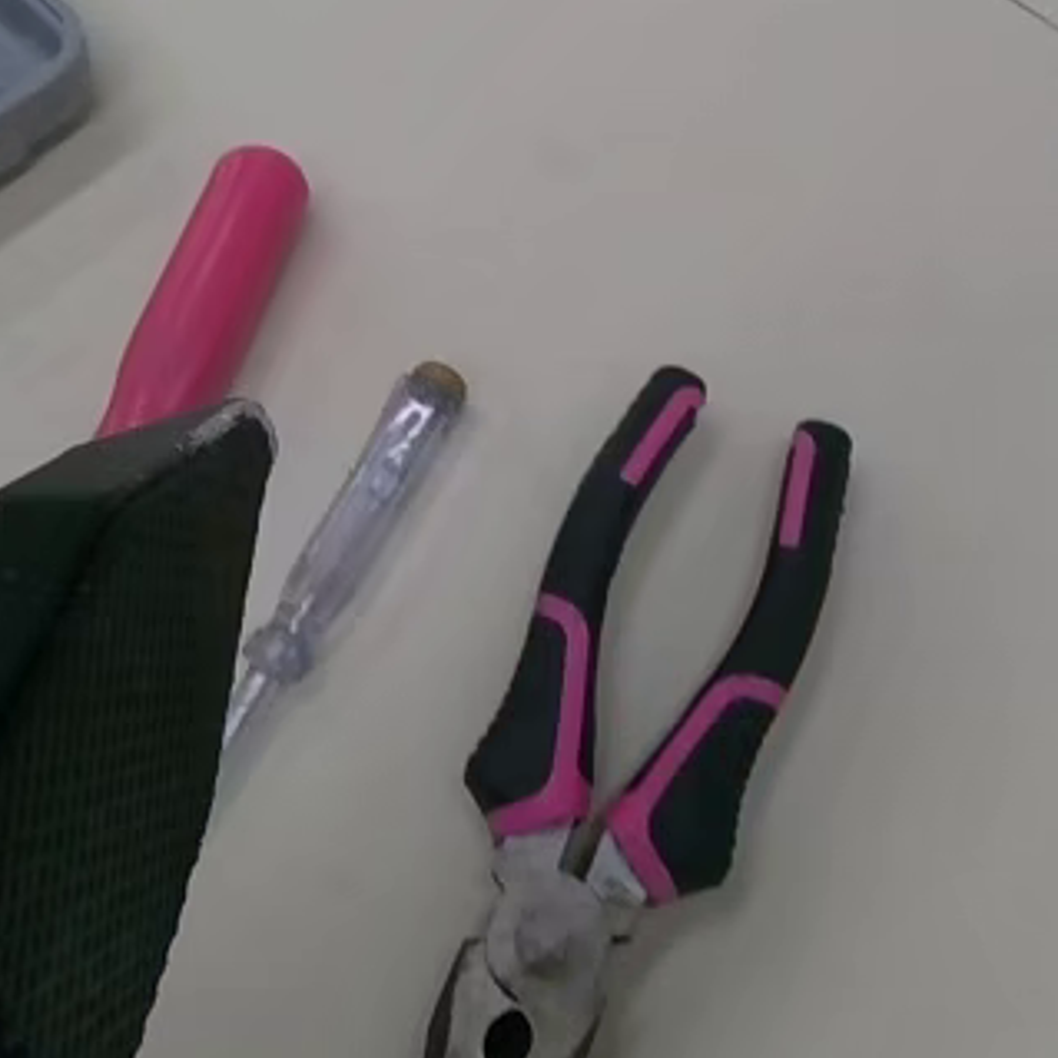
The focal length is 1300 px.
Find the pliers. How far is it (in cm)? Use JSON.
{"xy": [522, 1006], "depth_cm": 21.0}
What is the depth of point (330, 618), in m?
0.252
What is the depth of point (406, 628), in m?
0.253
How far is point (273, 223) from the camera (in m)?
0.277
